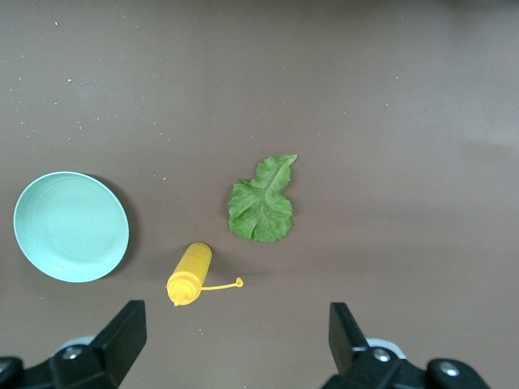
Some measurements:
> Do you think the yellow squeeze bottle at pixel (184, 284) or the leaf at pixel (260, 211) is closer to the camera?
The yellow squeeze bottle.
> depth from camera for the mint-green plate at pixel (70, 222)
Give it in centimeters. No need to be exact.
Approx. 56 centimeters.
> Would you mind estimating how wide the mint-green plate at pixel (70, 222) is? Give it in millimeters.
Approx. 198 millimeters.
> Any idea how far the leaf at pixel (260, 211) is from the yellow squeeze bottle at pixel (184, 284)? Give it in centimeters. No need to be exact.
Approx. 19 centimeters.
